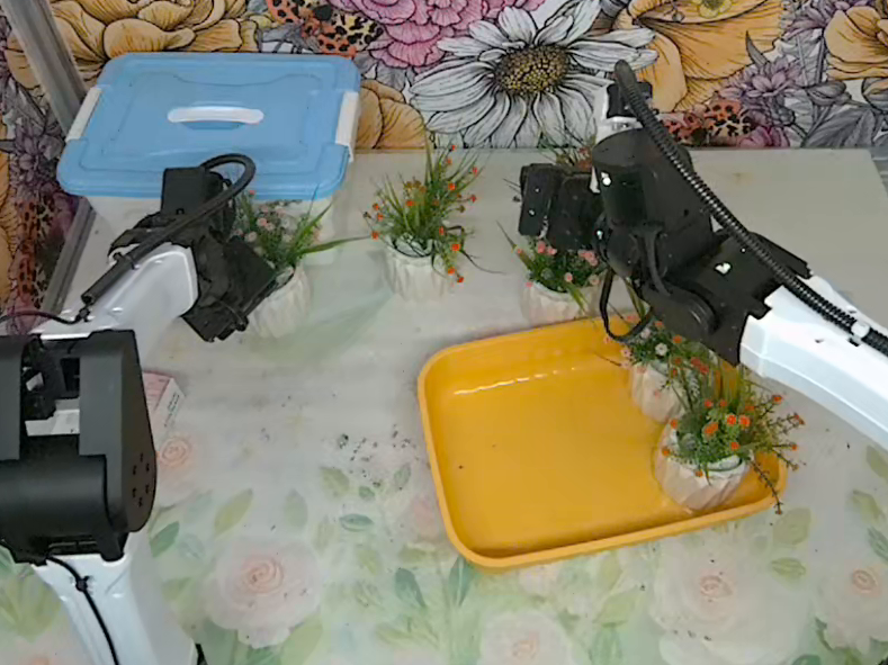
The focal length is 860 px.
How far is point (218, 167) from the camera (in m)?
0.911
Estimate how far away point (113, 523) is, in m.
0.516
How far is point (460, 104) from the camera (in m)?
1.221
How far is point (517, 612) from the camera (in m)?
0.839
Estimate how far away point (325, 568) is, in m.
0.868
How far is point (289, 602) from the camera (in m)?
0.846
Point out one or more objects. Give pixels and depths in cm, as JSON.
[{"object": "yellow plastic tray", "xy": [539, 447], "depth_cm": 94.7}]
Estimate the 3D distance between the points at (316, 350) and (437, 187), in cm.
24.6
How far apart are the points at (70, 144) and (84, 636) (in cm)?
60.5
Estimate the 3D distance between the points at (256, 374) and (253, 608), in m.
0.267
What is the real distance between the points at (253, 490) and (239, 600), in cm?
11.3
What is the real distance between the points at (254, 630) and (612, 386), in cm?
46.1
